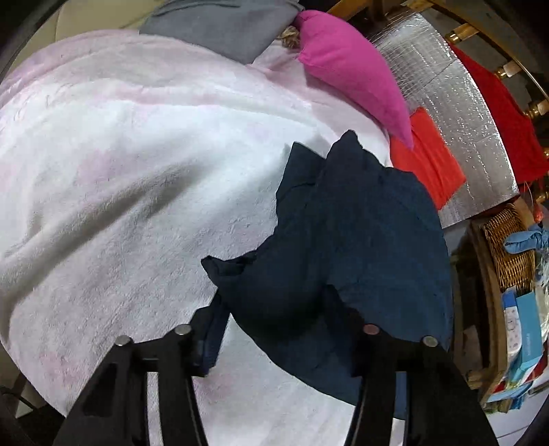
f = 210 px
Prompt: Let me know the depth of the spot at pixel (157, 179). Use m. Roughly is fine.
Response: 0.14 metres

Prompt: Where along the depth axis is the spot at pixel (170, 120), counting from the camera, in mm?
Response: 166 millimetres

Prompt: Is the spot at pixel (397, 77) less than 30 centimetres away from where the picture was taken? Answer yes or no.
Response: No

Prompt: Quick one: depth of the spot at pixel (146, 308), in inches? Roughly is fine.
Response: 4 inches

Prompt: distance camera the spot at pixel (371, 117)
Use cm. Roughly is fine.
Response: 44 centimetres

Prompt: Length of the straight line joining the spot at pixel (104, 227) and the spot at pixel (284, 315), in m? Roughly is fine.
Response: 0.13 metres

